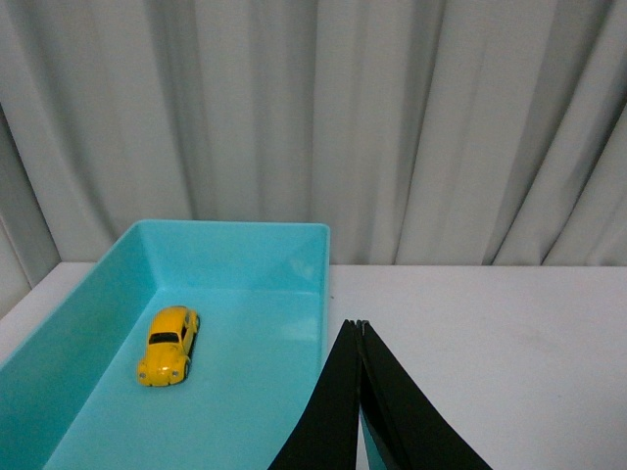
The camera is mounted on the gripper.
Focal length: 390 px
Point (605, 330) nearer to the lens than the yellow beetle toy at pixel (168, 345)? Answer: no
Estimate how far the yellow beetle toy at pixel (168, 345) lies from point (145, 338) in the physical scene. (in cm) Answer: 7.6 centimetres
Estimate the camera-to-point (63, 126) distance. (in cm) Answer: 46.2 centimetres
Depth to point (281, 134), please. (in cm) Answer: 47.3 centimetres
